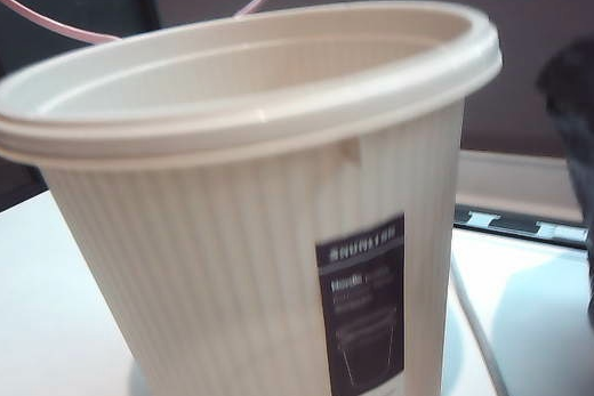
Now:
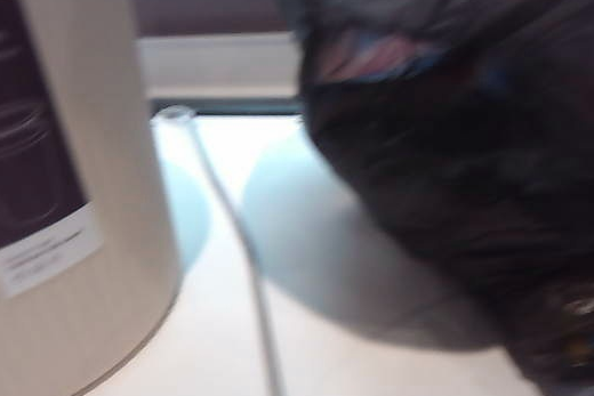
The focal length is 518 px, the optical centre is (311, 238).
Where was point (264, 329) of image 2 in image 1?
out of view
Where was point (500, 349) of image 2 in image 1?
out of view
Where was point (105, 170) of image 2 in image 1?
[419, 345]
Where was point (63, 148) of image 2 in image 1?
[400, 335]
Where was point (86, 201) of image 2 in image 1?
[403, 368]
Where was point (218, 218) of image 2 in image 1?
[471, 351]
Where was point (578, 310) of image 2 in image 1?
out of view
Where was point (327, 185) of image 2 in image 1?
[584, 336]
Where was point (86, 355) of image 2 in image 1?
out of view
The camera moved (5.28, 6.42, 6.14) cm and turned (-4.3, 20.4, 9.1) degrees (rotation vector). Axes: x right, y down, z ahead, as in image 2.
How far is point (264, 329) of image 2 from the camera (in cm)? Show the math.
Match in image 1: out of view, so can't triangulate
Depth ≈ 29.1 cm
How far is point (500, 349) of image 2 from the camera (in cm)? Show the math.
Match in image 1: out of view, so can't triangulate
Depth ≈ 26.5 cm
